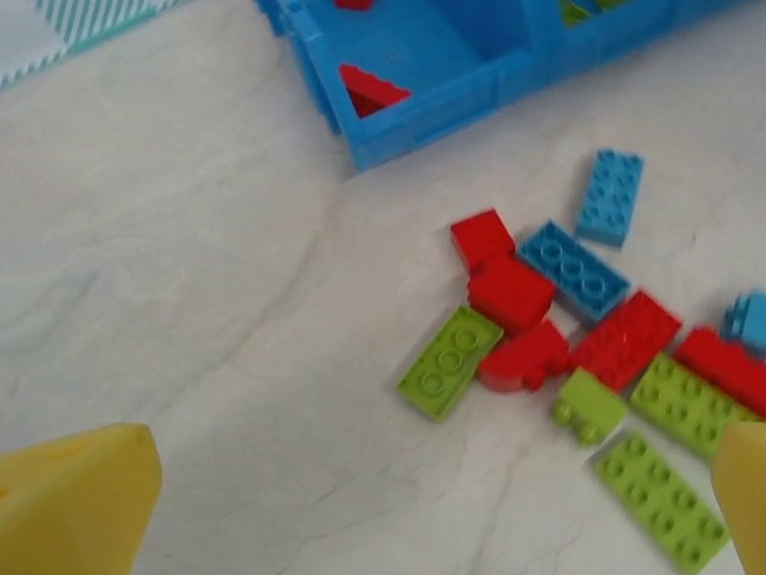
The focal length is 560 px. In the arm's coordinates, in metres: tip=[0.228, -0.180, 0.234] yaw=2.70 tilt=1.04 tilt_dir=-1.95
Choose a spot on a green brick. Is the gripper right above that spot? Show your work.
Green brick: at (443, 371)
Where the gripper would land: (482, 553)
Offset right in the picture ~ -0.016 m
Offset up in the picture ~ 0.092 m
Picture right, in the arm's axes = (cos(yaw), sin(yaw)) = (cos(2.70), sin(2.70)) = (-0.904, 0.427)
Picture up, in the arm's axes = (-sin(yaw), cos(yaw)) = (-0.427, -0.904)
Move = offset right * picture right + offset up * picture up = -0.016 * (-0.904, 0.427) + 0.092 * (-0.427, -0.904) = (-0.025, -0.090) m
Goal = tip + move = (0.228, -0.180) + (-0.025, -0.090) = (0.203, -0.270) m
Length of the move = sqrt((-0.025)**2 + (-0.090)**2) = 0.093 m
Lined up (within 0.02 m)? 0.093 >= 0.02, so no
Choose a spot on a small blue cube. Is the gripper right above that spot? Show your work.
Small blue cube: at (755, 322)
Where the gripper would land: (482, 553)
Offset right in the picture ~ 0.153 m
Offset up in the picture ~ 0.103 m
Picture right, in the arm's axes = (cos(yaw), sin(yaw)) = (cos(2.70), sin(2.70)) = (-0.904, 0.427)
Picture up, in the arm's axes = (-sin(yaw), cos(yaw)) = (-0.427, -0.904)
Move = offset right * picture right + offset up * picture up = 0.153 * (-0.904, 0.427) + 0.103 * (-0.427, -0.904) = (-0.182, -0.028) m
Goal = tip + move = (0.228, -0.180) + (-0.182, -0.028) = (0.046, -0.208) m
Length of the move = sqrt((-0.182)**2 + (-0.028)**2) = 0.184 m
Lined up (within 0.02 m)? 0.184 >= 0.02, so no
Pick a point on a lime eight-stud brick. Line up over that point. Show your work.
Lime eight-stud brick: at (680, 402)
Where the gripper would land: (482, 553)
Offset right in the picture ~ 0.107 m
Offset up in the picture ~ 0.066 m
Picture right, in the arm's axes = (cos(yaw), sin(yaw)) = (cos(2.70), sin(2.70)) = (-0.904, 0.427)
Picture up, in the arm's axes = (-sin(yaw), cos(yaw)) = (-0.427, -0.904)
Move = offset right * picture right + offset up * picture up = 0.107 * (-0.904, 0.427) + 0.066 * (-0.427, -0.904) = (-0.125, -0.014) m
Goal = tip + move = (0.228, -0.180) + (-0.125, -0.014) = (0.103, -0.194) m
Length of the move = sqrt((-0.125)**2 + (-0.014)**2) = 0.126 m
Lined up already (within 0.02 m)? 0.126 >= 0.02, so no
